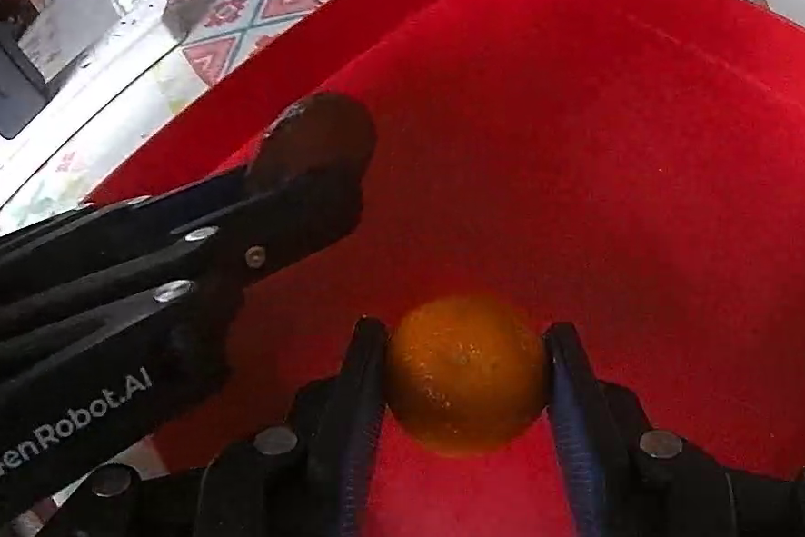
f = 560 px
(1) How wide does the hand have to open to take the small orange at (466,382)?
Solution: approx. 1.3 inches
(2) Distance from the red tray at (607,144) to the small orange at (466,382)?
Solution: approx. 4.4 inches
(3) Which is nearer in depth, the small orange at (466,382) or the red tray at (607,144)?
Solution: the small orange
